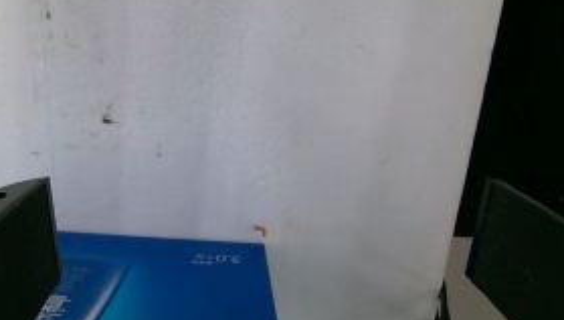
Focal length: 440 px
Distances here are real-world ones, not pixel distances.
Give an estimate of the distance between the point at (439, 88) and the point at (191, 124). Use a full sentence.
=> In the real scene, the point at (439, 88) and the point at (191, 124) are separated by 0.171 m, point to point.
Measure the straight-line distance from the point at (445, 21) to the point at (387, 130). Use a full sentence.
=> The real-world distance between the point at (445, 21) and the point at (387, 130) is approximately 0.078 m.
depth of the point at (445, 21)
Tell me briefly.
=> The point at (445, 21) is at a depth of 0.306 m.
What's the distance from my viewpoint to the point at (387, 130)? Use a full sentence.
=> From where the picture was taken, the point at (387, 130) is about 0.318 m away.
